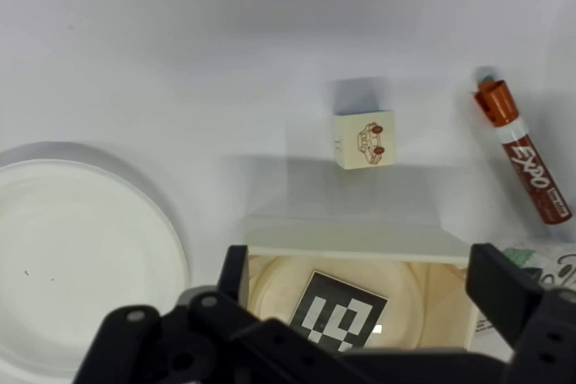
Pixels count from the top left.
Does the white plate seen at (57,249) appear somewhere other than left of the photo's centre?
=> no
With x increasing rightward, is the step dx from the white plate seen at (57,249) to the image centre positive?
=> yes
